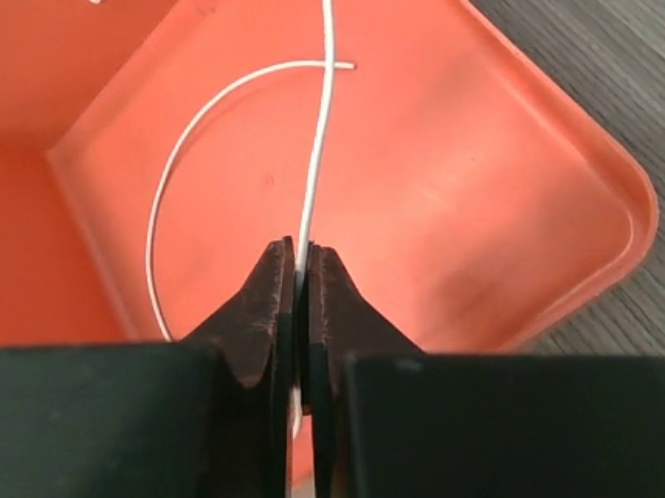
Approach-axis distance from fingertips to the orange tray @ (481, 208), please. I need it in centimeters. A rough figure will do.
3
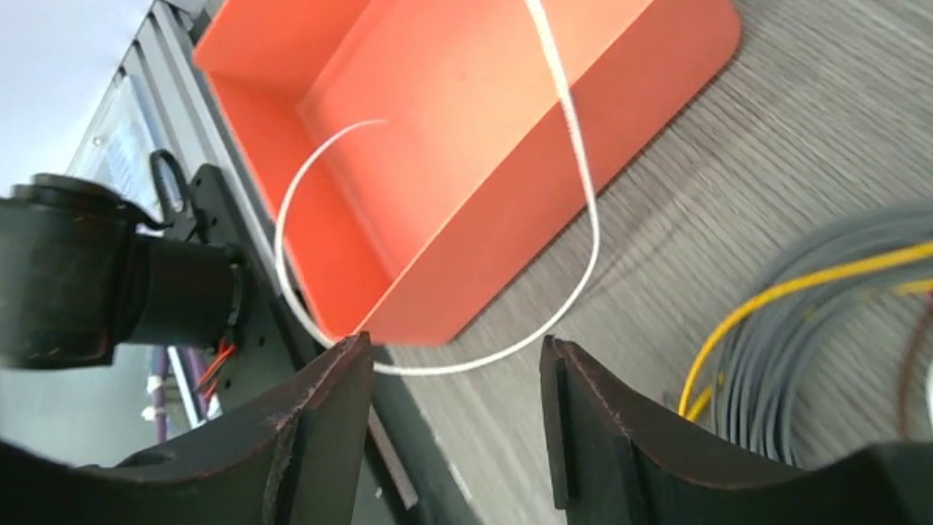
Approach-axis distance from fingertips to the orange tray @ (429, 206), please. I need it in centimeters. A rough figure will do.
13
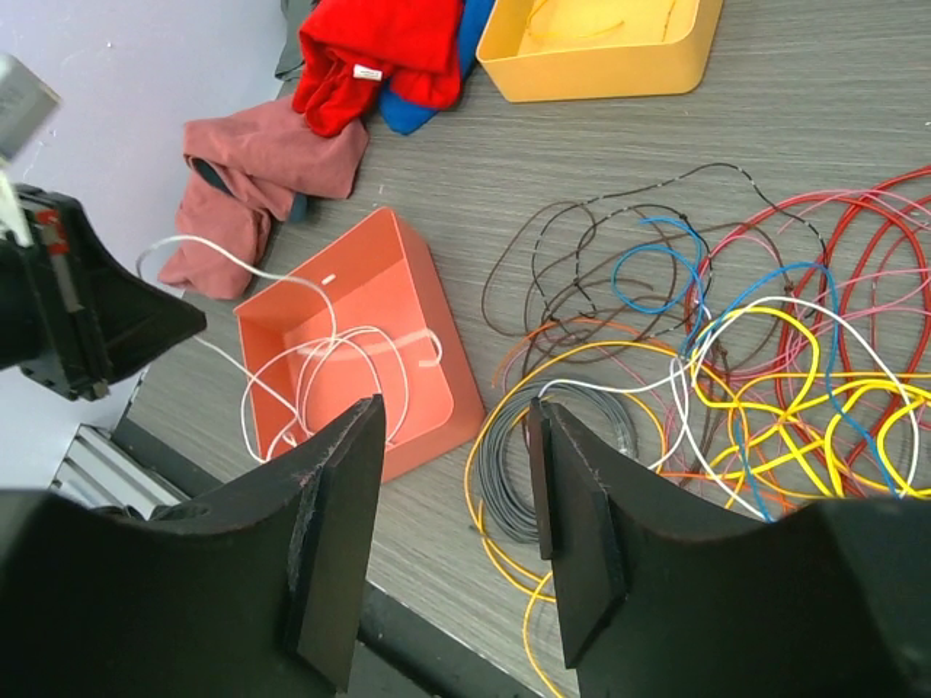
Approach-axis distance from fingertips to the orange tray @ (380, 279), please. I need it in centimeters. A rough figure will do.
31
